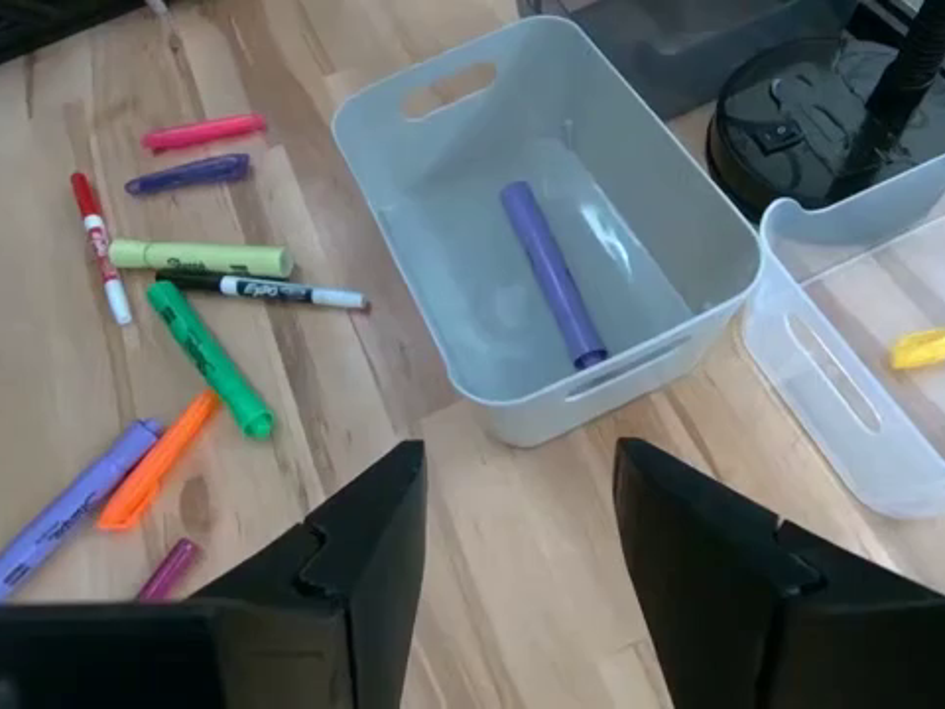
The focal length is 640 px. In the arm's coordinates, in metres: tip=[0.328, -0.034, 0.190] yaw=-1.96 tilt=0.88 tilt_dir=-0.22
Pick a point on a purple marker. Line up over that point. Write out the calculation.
Purple marker: at (42, 538)
Spot straight below the gripper: (579, 610)
Error right in the picture ≈ -0.262 m
Error up in the picture ≈ 0.034 m
Picture right, in the arm's axes = (cos(yaw), sin(yaw)) = (cos(-1.96), sin(-1.96)) = (-0.379, -0.925)
Picture up, in the arm's axes = (-sin(yaw), cos(yaw)) = (0.925, -0.379)
Move = error right · picture right + error up · picture up = -0.262 · (-0.379, -0.925) + 0.034 · (0.925, -0.379) = (0.131, 0.229) m
Goal = tip + move = (0.328, -0.034) + (0.131, 0.229) = (0.459, 0.195) m
Distance to move = √(0.131² + 0.229²) = 0.264 m
Lined up before moving (within 0.02 m)? 0.264 ≥ 0.02, so no
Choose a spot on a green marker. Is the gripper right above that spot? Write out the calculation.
Green marker: at (189, 333)
Spot straight below the gripper: (579, 610)
Error right in the picture ≈ -0.203 m
Error up in the picture ≈ 0.146 m
Picture right, in the arm's axes = (cos(yaw), sin(yaw)) = (cos(-1.96), sin(-1.96)) = (-0.379, -0.925)
Picture up, in the arm's axes = (-sin(yaw), cos(yaw)) = (0.925, -0.379)
Move = error right · picture right + error up · picture up = -0.203 · (-0.379, -0.925) + 0.146 · (0.925, -0.379) = (0.212, 0.132) m
Goal = tip + move = (0.328, -0.034) + (0.212, 0.132) = (0.540, 0.098) m
Distance to move = √(0.212² + 0.132²) = 0.250 m
Lined up (within 0.02 m)? 0.250 ≥ 0.02, so no
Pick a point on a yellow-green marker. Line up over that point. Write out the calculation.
Yellow-green marker: at (264, 262)
Spot straight below the gripper: (579, 610)
Error right in the picture ≈ -0.166 m
Error up in the picture ≈ 0.190 m
Picture right, in the arm's axes = (cos(yaw), sin(yaw)) = (cos(-1.96), sin(-1.96)) = (-0.379, -0.925)
Picture up, in the arm's axes = (-sin(yaw), cos(yaw)) = (0.925, -0.379)
Move = error right · picture right + error up · picture up = -0.166 · (-0.379, -0.925) + 0.190 · (0.925, -0.379) = (0.239, 0.082) m
Goal = tip + move = (0.328, -0.034) + (0.239, 0.082) = (0.567, 0.048) m
Distance to move = √(0.239² + 0.082²) = 0.253 m
Lined up before moving (within 0.02 m)? 0.253 ≥ 0.02, so no
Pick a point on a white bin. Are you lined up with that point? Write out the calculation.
White bin: at (558, 128)
Spot straight below the gripper: (579, 610)
Error right in the picture ≈ 0.010 m (measured parallel to the ground, though from here the point appears left of the landing spot)
Error up in the picture ≈ 0.267 m
Picture right, in the arm's axes = (cos(yaw), sin(yaw)) = (cos(-1.96), sin(-1.96)) = (-0.379, -0.925)
Picture up, in the arm's axes = (-sin(yaw), cos(yaw)) = (0.925, -0.379)
Move = error right · picture right + error up · picture up = 0.010 · (-0.379, -0.925) + 0.267 · (0.925, -0.379) = (0.243, -0.110) m
Goal = tip + move = (0.328, -0.034) + (0.243, -0.110) = (0.571, -0.144) m
Distance to move = √(0.243² + (-0.110)²) = 0.267 m
Lined up (within 0.02 m)? 0.267 ≥ 0.02, so no
